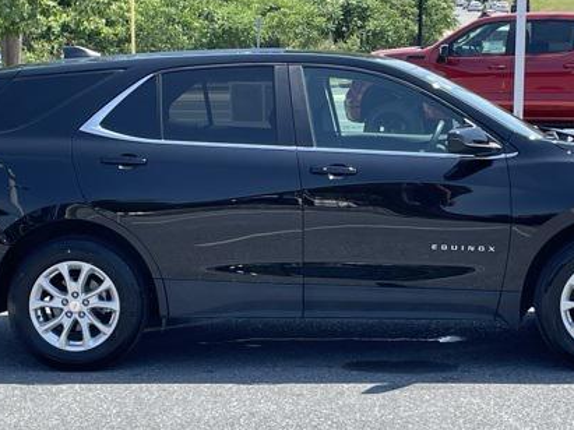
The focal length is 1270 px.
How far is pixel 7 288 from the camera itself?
6882 millimetres

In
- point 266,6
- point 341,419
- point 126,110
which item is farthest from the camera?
point 266,6

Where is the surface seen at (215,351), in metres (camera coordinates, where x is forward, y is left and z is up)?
(7.20, 0.40, -0.77)

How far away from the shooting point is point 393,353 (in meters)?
7.07

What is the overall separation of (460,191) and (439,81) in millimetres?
704

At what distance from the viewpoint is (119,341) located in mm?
6664

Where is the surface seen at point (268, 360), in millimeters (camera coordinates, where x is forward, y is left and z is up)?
(6925, 98, -792)

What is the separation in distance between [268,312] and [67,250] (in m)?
1.09

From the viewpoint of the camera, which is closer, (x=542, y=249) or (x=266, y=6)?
(x=542, y=249)

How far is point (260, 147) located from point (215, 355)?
1246mm

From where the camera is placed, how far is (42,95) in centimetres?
688

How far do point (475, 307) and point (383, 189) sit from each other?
0.78 m

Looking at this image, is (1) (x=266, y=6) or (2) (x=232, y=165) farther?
(1) (x=266, y=6)

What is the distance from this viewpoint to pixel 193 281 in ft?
21.9

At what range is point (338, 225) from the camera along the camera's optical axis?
6530 mm

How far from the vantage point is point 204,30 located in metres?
39.8

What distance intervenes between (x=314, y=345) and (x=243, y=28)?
33351 mm

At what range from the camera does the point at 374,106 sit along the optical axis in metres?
6.80

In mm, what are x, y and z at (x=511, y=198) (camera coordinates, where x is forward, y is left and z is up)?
(6455, -1145, 82)

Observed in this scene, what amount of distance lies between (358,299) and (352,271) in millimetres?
148

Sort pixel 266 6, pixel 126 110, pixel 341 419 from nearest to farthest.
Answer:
pixel 341 419
pixel 126 110
pixel 266 6

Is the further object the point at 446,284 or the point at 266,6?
the point at 266,6

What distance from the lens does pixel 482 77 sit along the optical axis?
17.8 meters
